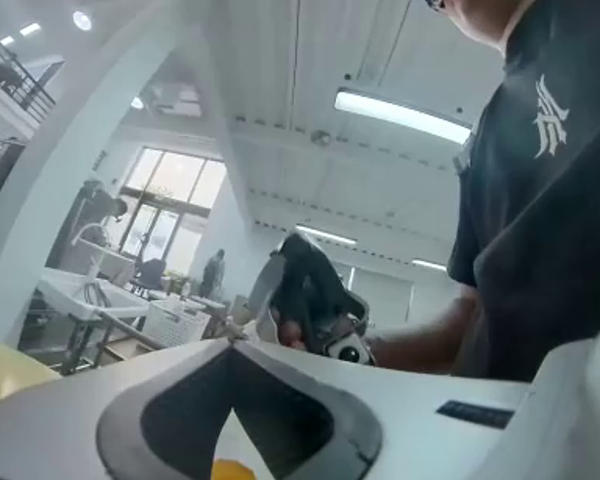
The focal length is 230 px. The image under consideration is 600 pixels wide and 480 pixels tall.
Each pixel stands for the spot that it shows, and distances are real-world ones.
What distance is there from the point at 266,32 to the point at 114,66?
1.118 m

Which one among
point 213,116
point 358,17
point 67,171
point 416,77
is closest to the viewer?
point 67,171

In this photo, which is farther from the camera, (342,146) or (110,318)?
(342,146)

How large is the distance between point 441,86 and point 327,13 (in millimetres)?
942

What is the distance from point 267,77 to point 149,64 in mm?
1117

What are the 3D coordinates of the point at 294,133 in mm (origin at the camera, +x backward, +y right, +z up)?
(-2227, -22, 1048)

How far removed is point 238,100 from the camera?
193.4 centimetres

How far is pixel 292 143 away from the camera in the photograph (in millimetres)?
2210

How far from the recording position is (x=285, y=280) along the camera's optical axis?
0.175 meters

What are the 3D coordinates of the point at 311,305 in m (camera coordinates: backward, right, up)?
(-0.202, 0.011, -0.055)

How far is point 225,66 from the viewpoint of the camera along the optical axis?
5.095 feet

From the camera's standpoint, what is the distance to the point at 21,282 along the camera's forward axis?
42.8 cm

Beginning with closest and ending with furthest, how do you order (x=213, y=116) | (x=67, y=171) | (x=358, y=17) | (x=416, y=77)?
(x=67, y=171) < (x=358, y=17) < (x=416, y=77) < (x=213, y=116)

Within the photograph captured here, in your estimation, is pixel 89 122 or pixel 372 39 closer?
pixel 89 122

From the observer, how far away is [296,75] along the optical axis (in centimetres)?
159.2

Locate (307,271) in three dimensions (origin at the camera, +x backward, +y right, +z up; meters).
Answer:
(-0.173, 0.005, -0.022)

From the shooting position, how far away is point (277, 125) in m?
2.207

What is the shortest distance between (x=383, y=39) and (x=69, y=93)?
1.724 meters

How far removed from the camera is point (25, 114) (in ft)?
6.655

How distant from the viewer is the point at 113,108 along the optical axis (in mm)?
642

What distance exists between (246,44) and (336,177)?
182.3cm

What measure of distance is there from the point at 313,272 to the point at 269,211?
361.3 centimetres

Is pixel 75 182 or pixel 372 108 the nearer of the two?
pixel 75 182
